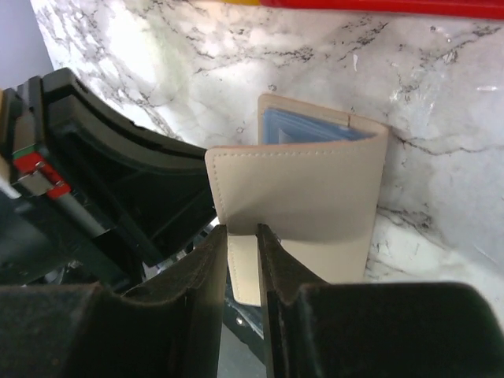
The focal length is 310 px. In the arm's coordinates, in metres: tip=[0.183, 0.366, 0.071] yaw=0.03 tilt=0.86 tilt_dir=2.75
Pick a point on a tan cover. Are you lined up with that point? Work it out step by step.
Tan cover: pixel (313, 192)
Where the gripper would land if lowered vertically: (241, 231)
Error right in the image ≈ 0.024 m
Error up in the image ≈ 0.022 m
Image right, in the arm's axes = (cos(yaw), sin(yaw)) = (cos(0.03), sin(0.03)) = (1.000, 0.030)
Image up, in the arm's axes = (-sin(yaw), cos(yaw)) = (-0.030, 1.000)
Move = error right * image right + error up * image up = 0.024 * (1.000, 0.030) + 0.022 * (-0.030, 1.000) = (0.023, 0.023) m
New position = tip + move = (0.183, 0.366) + (0.023, 0.023) = (0.206, 0.389) m
Length of the move = sqrt(0.023^2 + 0.023^2) = 0.033 m
Lined up (within 0.02 m)? 0.033 >= 0.02, so no
